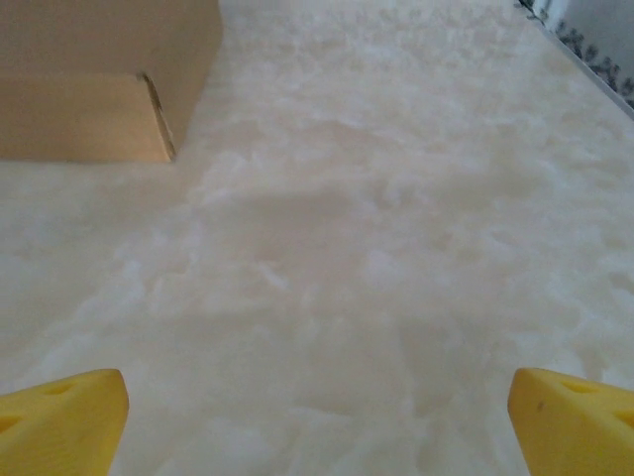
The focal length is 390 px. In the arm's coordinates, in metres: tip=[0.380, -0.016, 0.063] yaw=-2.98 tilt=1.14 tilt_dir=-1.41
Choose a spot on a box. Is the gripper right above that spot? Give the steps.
Box: pixel (102, 76)
Going straight down, the gripper lands at: (320, 442)
Gap right in the image ≈ -0.102 m
Gap up in the image ≈ 0.146 m
Image right, in the arm's axes = (cos(yaw), sin(yaw)) = (cos(-2.98), sin(-2.98)) = (-0.987, -0.161)
Image up, in the arm's axes = (-sin(yaw), cos(yaw)) = (0.161, -0.987)
Move = gap right × image right + gap up × image up = -0.102 × (-0.987, -0.161) + 0.146 × (0.161, -0.987) = (0.124, -0.128) m
Goal = tip + move = (0.380, -0.016) + (0.124, -0.128) = (0.504, -0.144) m
Length of the move = √(0.124² + (-0.128)²) = 0.178 m
Lined up (within 0.02 m)? 0.178 ≥ 0.02, so no
